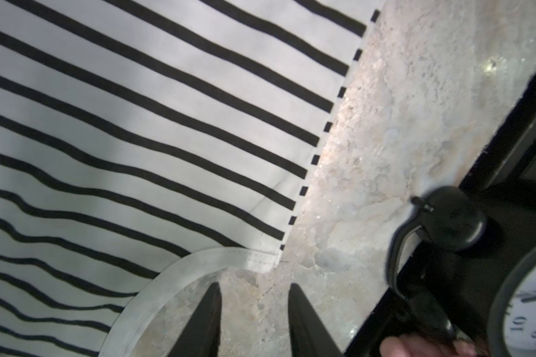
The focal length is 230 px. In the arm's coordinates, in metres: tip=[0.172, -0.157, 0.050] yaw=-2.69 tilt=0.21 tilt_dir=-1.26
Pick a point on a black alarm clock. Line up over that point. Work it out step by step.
Black alarm clock: pixel (494, 289)
Where the gripper would land: (249, 231)
Error right in the picture ≈ 0.124 m
Error up in the picture ≈ -0.014 m
Picture right, in the arm's axes = (cos(yaw), sin(yaw)) = (cos(-2.69), sin(-2.69)) = (-0.900, -0.436)
Picture up, in the arm's axes = (-sin(yaw), cos(yaw)) = (0.436, -0.900)
Move = error right · picture right + error up · picture up = 0.124 · (-0.900, -0.436) + (-0.014) · (0.436, -0.900) = (-0.118, -0.041) m
New position = tip + move = (0.172, -0.157) + (-0.118, -0.041) = (0.054, -0.198) m
Length of the move = √((-0.118)² + (-0.041)²) = 0.125 m
Lined up before the move (within 0.02 m)? 0.125 ≥ 0.02, so no
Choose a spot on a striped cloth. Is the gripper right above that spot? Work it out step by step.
Striped cloth: pixel (141, 90)
Where the gripper would land: (249, 231)
Error right in the picture ≈ -0.056 m
Error up in the picture ≈ 0.078 m
Picture right, in the arm's axes = (cos(yaw), sin(yaw)) = (cos(-2.69), sin(-2.69)) = (-0.900, -0.436)
Picture up, in the arm's axes = (-sin(yaw), cos(yaw)) = (0.436, -0.900)
Move = error right · picture right + error up · picture up = -0.056 · (-0.900, -0.436) + 0.078 · (0.436, -0.900) = (0.084, -0.046) m
New position = tip + move = (0.172, -0.157) + (0.084, -0.046) = (0.256, -0.203) m
Length of the move = √(0.084² + (-0.046)²) = 0.096 m
Lined up (within 0.02 m)? 0.096 ≥ 0.02, so no
